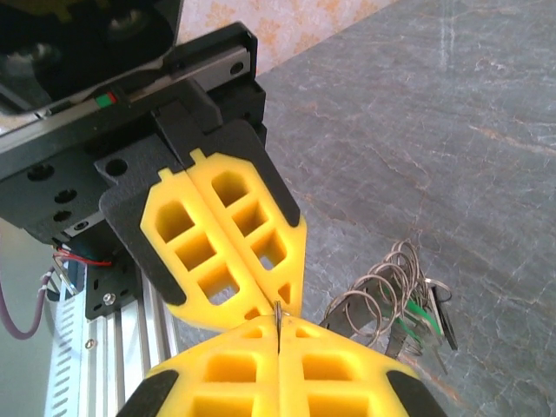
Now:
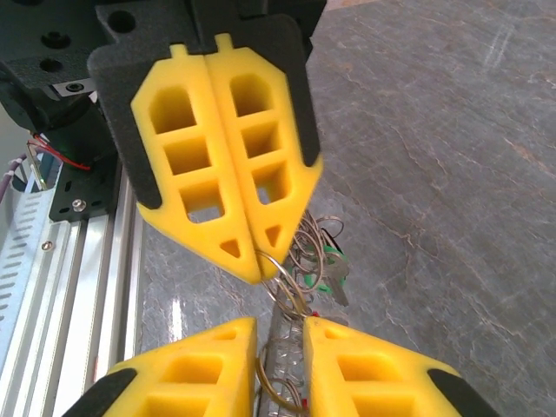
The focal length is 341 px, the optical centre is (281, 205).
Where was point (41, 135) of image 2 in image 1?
[63, 246]
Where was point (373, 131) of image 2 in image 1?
[350, 155]
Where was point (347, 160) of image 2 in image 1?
[335, 187]
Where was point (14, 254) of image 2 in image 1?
[62, 360]
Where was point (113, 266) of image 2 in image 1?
[152, 345]
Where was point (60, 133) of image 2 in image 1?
[78, 239]
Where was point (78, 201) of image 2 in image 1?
[108, 295]
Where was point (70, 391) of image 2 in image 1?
out of view
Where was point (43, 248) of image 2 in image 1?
[87, 346]
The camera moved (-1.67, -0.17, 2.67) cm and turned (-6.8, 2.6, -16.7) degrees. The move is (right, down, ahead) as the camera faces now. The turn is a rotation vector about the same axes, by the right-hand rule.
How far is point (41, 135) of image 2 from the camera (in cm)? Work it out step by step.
Same point in image 1: (63, 246)
Lens distortion: small
Corrected for the turn = (63, 246) rotated by (6.8, -2.6, 16.7) degrees = (43, 138)
Parallax in y = 138 − 135 = 3 px, too small to triangulate
Depth by eye ≈ 34.6 cm
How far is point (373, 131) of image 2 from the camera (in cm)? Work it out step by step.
Same point in image 1: (350, 155)
Lens distortion: small
Corrected for the turn = (350, 155) rotated by (6.8, -2.6, 16.7) degrees = (353, 134)
Parallax in x = 353 − 373 = -20 px
Pixels from centre = 353 − 281 = 72 px
Depth = (focal length × move right − pixels from centre × move ahead) ÷ parallax = (341 × (-1.67) − 72 × 2.67) ÷ (-20) = (-569.47 − 192.24) ÷ (-20) = -761.71 ÷ (-20) = 38.1 cm
